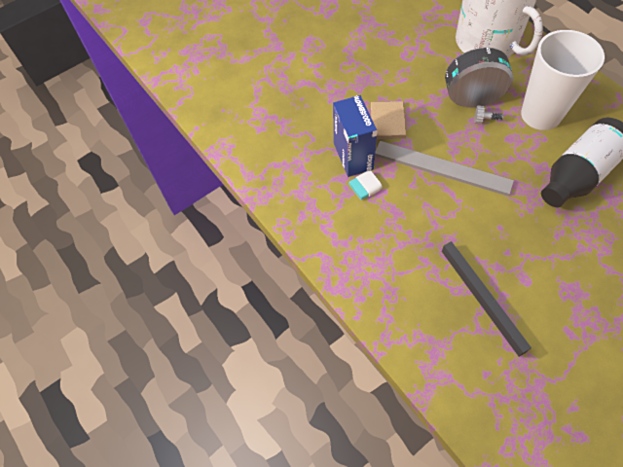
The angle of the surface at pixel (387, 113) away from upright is 90 deg.
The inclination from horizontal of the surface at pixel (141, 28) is 0 deg.
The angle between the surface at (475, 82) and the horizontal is 90 deg.
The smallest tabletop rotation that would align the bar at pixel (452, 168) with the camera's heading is 63 deg.
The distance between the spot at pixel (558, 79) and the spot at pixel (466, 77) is 4 in.
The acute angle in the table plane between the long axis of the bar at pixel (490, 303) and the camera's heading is 23 deg.
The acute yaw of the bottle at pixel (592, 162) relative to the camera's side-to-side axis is 44 deg.
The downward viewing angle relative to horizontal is 62 deg.
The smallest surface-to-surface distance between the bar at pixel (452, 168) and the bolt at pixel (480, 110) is 3 in.
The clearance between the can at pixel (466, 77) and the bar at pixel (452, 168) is 4 in.
